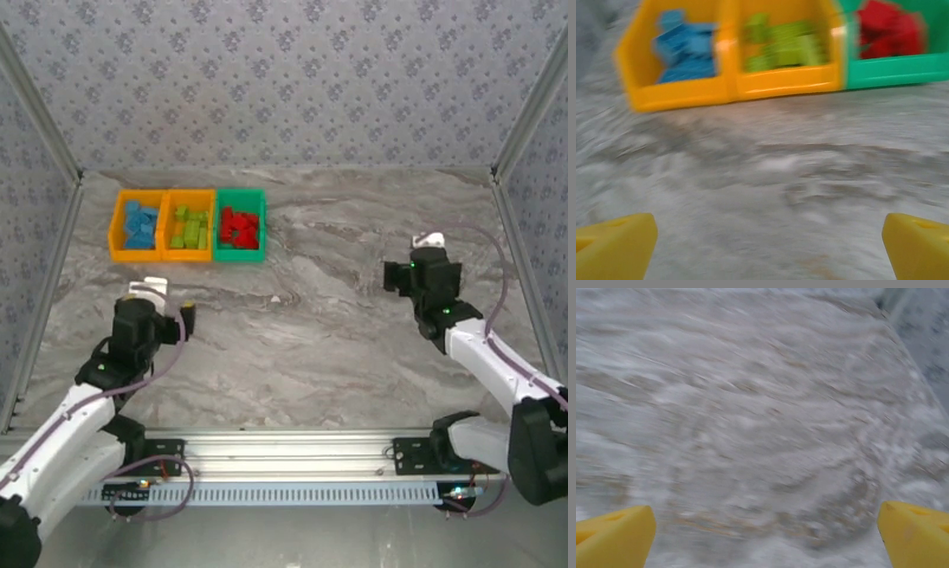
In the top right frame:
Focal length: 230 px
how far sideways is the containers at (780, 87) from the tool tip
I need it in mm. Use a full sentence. Taken left-right from the claw, the containers at (780, 87) is located 13 millimetres to the right.
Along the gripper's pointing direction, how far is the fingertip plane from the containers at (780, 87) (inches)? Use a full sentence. Along the tool axis, the containers at (780, 87) sits beyond the tool tip by 7.2 inches.
